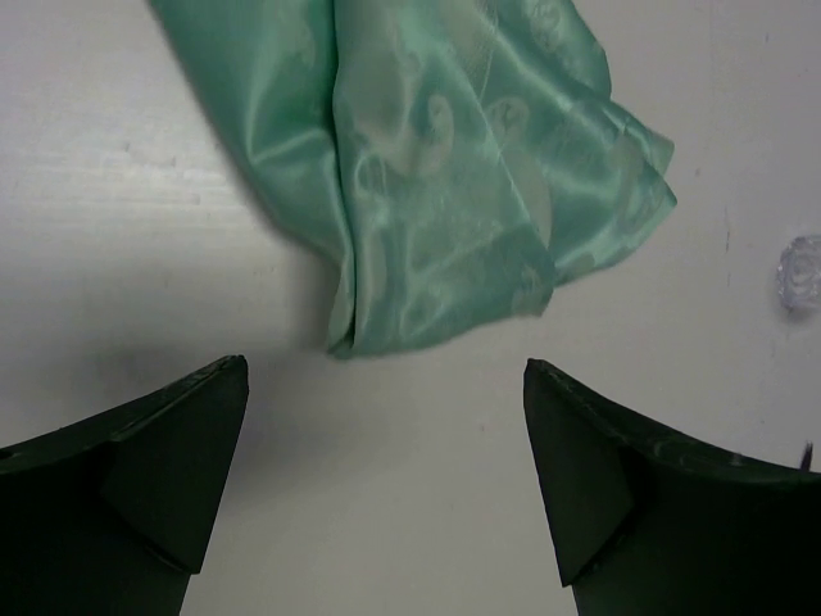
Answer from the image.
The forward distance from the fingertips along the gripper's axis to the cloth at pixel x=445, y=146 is 13 cm.
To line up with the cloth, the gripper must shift right.
